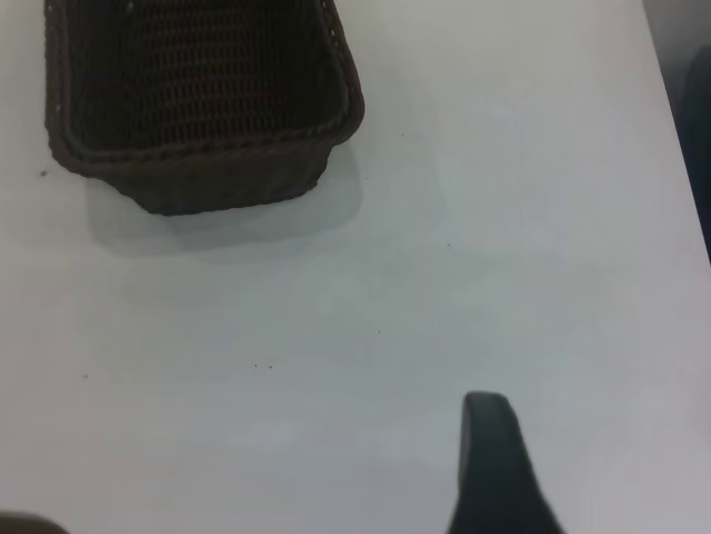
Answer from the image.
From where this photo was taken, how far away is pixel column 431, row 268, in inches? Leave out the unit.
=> 19.8
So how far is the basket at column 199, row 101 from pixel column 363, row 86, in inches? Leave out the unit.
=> 5.6
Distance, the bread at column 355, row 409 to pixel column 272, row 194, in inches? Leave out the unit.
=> No bread in this image.
